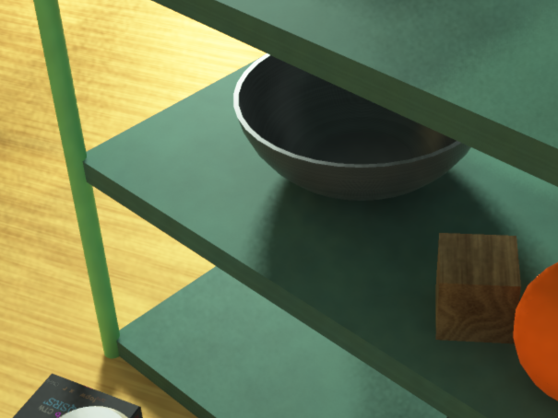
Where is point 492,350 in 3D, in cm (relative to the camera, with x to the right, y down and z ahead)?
(10.9, 7.2, 55.9)

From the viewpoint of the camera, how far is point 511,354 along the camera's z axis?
55.7 cm

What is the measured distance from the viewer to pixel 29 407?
70.0 centimetres

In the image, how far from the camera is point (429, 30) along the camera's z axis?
0.489 metres

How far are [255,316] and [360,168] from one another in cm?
25.6

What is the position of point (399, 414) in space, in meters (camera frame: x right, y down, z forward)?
(0.082, 0.140, 0.743)

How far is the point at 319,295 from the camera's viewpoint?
0.598 meters

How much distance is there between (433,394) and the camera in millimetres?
547

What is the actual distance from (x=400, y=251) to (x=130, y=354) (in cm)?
26.8

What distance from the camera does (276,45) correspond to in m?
0.506

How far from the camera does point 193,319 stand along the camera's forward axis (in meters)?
0.825

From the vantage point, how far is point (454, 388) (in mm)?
540

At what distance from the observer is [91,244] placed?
750mm

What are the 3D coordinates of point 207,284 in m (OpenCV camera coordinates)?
(-0.057, 0.060, 0.856)

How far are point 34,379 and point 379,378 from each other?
25.6 centimetres
